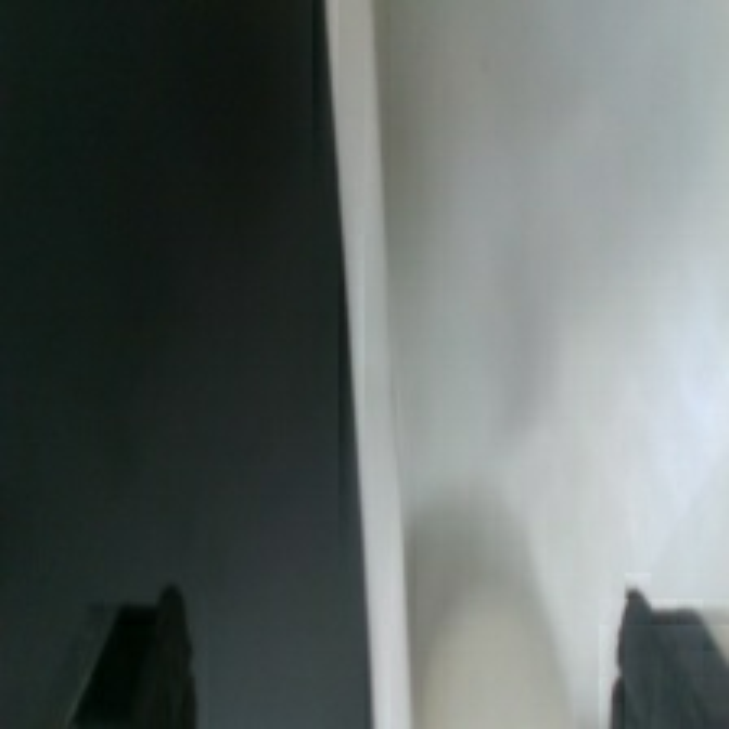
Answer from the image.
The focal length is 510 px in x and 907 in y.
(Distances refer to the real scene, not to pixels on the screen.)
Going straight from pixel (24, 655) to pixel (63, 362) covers 5.0 cm.
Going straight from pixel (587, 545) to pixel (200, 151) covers 10.8 cm.
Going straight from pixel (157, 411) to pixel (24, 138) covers 4.3 cm.
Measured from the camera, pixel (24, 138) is 11.1 cm away.
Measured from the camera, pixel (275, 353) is 12.2 cm away.
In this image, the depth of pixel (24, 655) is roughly 13.6 cm.
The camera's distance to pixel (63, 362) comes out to 12.2 cm.
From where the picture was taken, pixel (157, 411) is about 12.5 cm away.
